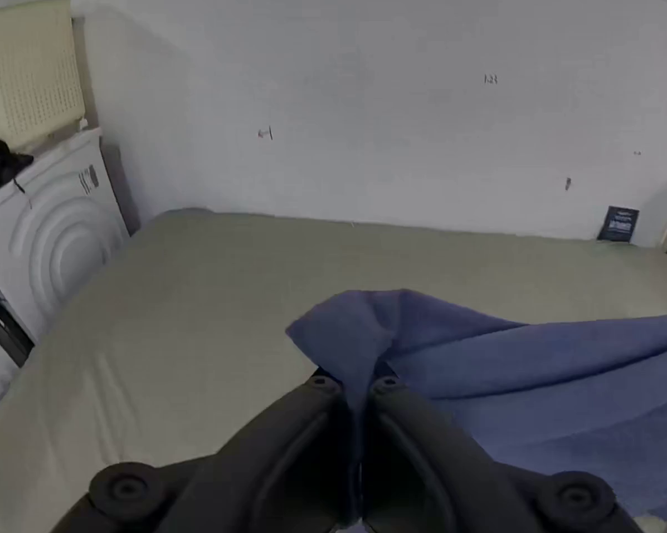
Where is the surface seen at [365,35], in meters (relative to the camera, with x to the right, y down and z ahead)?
(0.073, -0.590, 0.660)

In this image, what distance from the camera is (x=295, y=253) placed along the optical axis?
2.793 feet

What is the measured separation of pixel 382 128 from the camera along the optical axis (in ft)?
2.674

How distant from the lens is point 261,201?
102.3 centimetres

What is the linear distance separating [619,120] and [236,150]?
1238 mm

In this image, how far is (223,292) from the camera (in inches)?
28.76

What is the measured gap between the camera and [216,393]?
0.530 metres

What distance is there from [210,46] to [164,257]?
0.625 metres

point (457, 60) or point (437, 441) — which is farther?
point (457, 60)

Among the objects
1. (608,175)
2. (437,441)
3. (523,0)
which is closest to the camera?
(437,441)

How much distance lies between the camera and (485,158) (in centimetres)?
81.4

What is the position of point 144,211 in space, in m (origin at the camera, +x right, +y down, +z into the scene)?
(-0.771, -0.202, 1.130)

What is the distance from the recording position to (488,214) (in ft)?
3.023

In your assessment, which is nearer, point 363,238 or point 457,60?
point 457,60

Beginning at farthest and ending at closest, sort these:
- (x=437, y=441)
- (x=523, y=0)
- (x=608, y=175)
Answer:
(x=608, y=175), (x=523, y=0), (x=437, y=441)

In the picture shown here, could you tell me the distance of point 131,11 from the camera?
2.128 ft

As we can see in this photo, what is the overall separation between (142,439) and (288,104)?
0.872 m

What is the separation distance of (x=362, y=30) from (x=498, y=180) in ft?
1.928

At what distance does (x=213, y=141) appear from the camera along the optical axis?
912mm

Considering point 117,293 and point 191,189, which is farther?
point 191,189

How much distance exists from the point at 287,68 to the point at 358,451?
89.5 centimetres

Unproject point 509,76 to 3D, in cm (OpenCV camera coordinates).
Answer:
(47.1, -50.6, 65.2)

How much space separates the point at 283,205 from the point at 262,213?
0.266 feet
